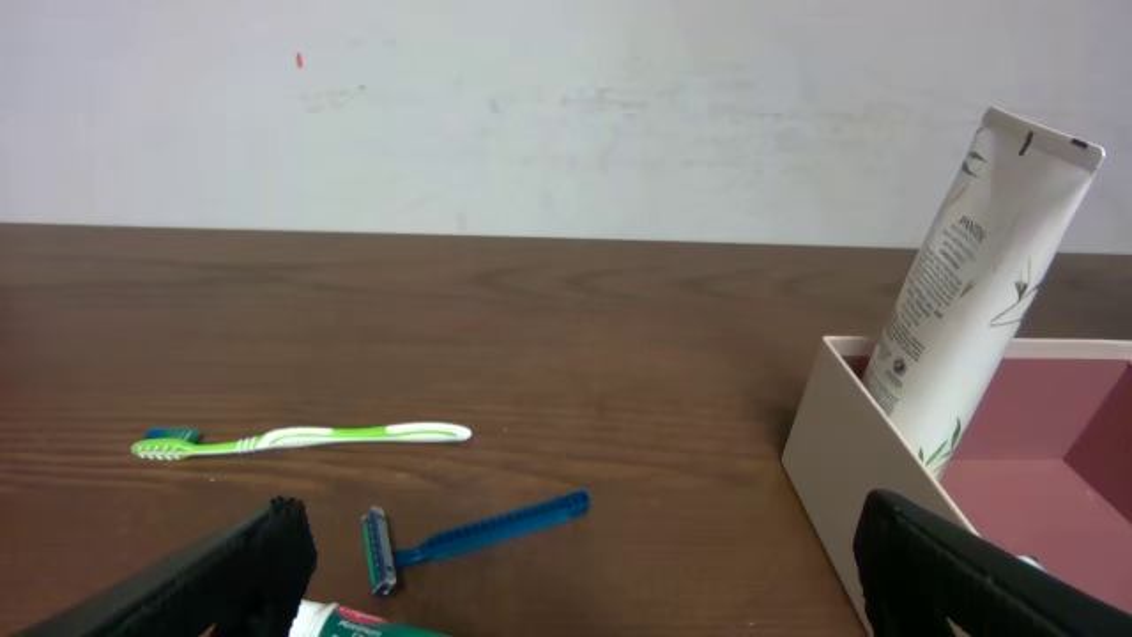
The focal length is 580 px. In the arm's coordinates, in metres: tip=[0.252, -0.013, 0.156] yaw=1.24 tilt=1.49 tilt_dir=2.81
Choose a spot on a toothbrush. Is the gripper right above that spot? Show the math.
Toothbrush: pixel (170, 443)
Where the gripper would land: below the image
Offset right in the image ≈ -0.220 m
Offset up in the image ≈ 0.180 m
Image right, in the arm's axes = (cos(yaw), sin(yaw)) = (cos(1.24), sin(1.24)) = (0.325, 0.946)
Image up, in the arm's axes = (-sin(yaw), cos(yaw)) = (-0.946, 0.325)
Move = offset right * image right + offset up * image up = -0.220 * (0.325, 0.946) + 0.180 * (-0.946, 0.325) = (-0.242, -0.150) m
New position = tip + move = (0.252, -0.013) + (-0.242, -0.150) = (0.010, -0.163) m
Distance to move = sqrt((-0.242)^2 + (-0.150)^2) = 0.285 m
Lined up (within 0.02 m)? 0.285 >= 0.02, so no
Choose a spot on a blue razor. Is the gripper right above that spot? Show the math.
Blue razor: pixel (489, 531)
Where the gripper would land: below the image
Offset right in the image ≈ -0.029 m
Offset up in the image ≈ 0.133 m
Image right, in the arm's axes = (cos(yaw), sin(yaw)) = (cos(1.24), sin(1.24)) = (0.325, 0.946)
Image up, in the arm's axes = (-sin(yaw), cos(yaw)) = (-0.946, 0.325)
Move = offset right * image right + offset up * image up = -0.029 * (0.325, 0.946) + 0.133 * (-0.946, 0.325) = (-0.135, 0.016) m
New position = tip + move = (0.252, -0.013) + (-0.135, 0.016) = (0.117, 0.003) m
Distance to move = sqrt((-0.135)^2 + 0.016^2) = 0.136 m
Lined up (within 0.02 m)? 0.136 >= 0.02, so no
